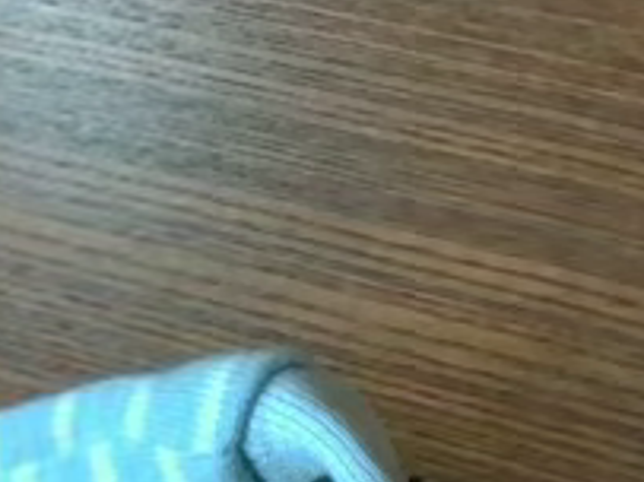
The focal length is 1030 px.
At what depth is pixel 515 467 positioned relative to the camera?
0.17m

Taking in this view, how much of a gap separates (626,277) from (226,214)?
2.60 inches

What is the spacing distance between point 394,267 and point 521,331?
2.3 centimetres

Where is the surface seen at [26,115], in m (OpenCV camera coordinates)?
(-0.052, -0.022, 0.185)

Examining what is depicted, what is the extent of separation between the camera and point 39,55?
18.2 cm

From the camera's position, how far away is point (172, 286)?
0.591 feet

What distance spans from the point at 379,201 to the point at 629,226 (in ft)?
0.13

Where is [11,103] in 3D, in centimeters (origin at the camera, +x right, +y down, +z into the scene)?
(-5.5, -2.5, 18.5)

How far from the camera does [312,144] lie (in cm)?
16.9

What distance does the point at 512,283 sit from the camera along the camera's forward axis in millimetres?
162

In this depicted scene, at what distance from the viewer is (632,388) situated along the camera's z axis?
15.8cm

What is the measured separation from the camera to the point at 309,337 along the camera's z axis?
17.4 cm

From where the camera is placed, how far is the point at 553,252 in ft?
0.52

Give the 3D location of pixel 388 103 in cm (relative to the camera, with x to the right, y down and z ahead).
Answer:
(1.1, -2.2, 16.4)

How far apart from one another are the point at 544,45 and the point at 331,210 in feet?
0.14

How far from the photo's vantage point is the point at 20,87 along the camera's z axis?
0.18 m

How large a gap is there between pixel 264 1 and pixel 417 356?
63 mm

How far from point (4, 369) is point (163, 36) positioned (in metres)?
0.07
